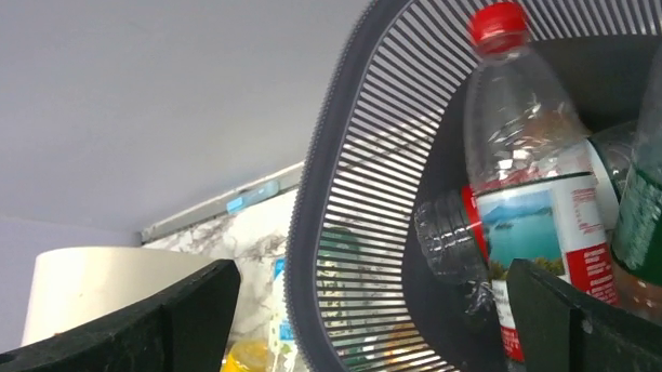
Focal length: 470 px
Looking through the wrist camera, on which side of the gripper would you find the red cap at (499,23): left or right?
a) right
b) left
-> a
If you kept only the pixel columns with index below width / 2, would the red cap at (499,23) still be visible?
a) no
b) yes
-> a
